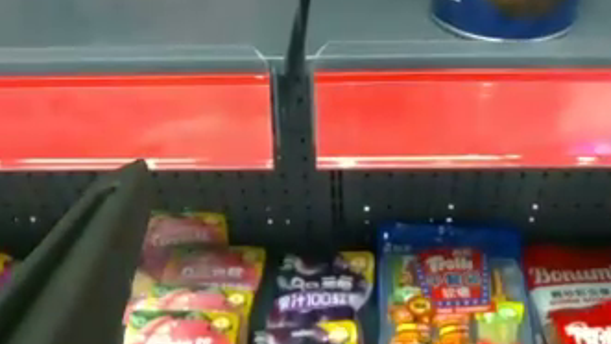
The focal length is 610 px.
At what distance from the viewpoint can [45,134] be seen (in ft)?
0.86

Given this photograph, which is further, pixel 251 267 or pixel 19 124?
pixel 251 267

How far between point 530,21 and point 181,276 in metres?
0.52

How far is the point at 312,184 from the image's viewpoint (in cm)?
66.4

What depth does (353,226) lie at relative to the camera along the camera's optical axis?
0.70 meters

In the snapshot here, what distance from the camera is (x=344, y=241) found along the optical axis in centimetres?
71.4

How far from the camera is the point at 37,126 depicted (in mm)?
263

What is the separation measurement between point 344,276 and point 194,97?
1.432 ft

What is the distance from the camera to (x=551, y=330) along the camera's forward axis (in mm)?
575

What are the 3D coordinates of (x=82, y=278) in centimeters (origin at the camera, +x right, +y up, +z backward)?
(-3.4, -1.6, -9.3)

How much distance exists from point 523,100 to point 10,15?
0.24 metres

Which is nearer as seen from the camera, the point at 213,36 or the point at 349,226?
the point at 213,36

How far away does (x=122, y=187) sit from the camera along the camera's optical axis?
0.12m

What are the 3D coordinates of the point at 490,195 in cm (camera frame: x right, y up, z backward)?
(20.6, -2.7, -65.7)

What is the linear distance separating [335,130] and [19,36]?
0.15 meters

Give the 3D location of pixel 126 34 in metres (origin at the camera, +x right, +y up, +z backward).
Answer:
(-0.078, 0.060, -0.274)

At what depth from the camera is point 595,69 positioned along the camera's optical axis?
230mm

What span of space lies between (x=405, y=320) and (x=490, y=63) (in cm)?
40.0

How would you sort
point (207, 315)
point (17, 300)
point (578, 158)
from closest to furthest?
point (17, 300) < point (578, 158) < point (207, 315)

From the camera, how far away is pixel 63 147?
26.4 cm

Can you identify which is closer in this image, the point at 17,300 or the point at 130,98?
the point at 17,300

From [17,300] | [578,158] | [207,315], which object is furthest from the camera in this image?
[207,315]

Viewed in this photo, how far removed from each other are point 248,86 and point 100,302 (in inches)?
6.25
